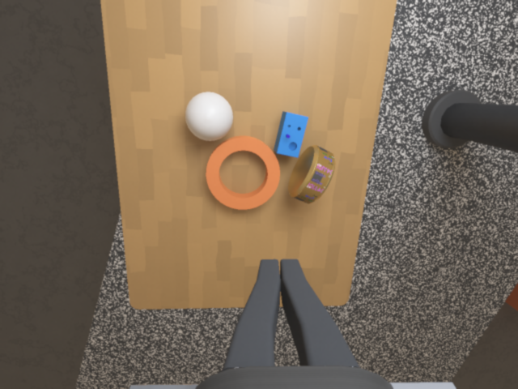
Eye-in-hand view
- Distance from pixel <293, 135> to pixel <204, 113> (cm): 13.3
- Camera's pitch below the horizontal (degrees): 72
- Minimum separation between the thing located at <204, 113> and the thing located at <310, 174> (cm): 11.9
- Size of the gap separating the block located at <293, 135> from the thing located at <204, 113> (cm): 7.3
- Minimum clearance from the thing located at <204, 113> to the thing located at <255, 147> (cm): 1.0
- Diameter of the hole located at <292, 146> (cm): 1.3
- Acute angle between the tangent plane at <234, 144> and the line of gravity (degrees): 90
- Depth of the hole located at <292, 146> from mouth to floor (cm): 0.7
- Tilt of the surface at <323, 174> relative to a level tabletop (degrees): 16
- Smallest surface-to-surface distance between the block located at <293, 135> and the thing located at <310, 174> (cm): 1.0
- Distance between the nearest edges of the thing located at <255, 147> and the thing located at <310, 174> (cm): 1.6
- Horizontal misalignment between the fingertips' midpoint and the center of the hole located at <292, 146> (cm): 7.0
